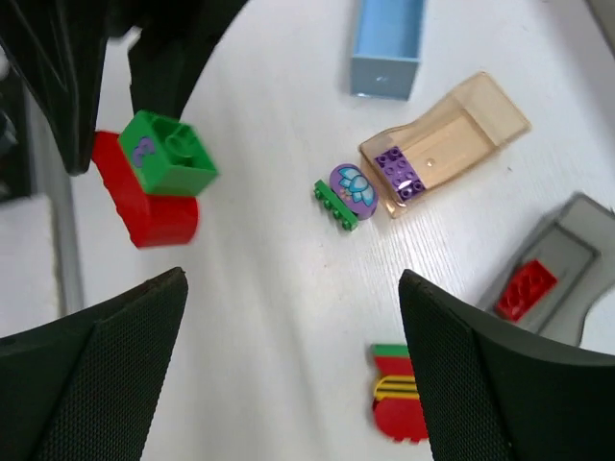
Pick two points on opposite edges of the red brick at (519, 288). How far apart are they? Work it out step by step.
True size: about 3.4 cm
Edge pixels: (510, 279), (535, 304)
Size in pixels = sqrt((535 - 510)^2 + (304 - 279)^2) = 35 px
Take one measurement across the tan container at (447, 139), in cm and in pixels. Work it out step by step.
True size: about 8.3 cm
Edge pixels: (423, 115), (462, 173)
Size in pixels = sqrt((462 - 423)^2 + (173 - 115)^2) = 70 px
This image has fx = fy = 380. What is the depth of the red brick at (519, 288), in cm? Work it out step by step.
Depth = focal length * true size / size in pixels = 380 * 3.4 / 35 = 36.9 cm
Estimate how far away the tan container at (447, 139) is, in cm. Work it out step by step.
Depth = focal length * true size / size in pixels = 380 * 8.3 / 70 = 45.1 cm
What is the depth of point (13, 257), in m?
0.472
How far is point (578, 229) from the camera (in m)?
0.410
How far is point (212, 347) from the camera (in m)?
0.428
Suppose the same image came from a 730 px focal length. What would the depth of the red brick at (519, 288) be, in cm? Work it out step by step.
Depth = focal length * true size / size in pixels = 730 * 3.4 / 35 = 70.9 cm
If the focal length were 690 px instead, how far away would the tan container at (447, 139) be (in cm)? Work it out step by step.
Depth = focal length * true size / size in pixels = 690 * 8.3 / 70 = 81.8 cm
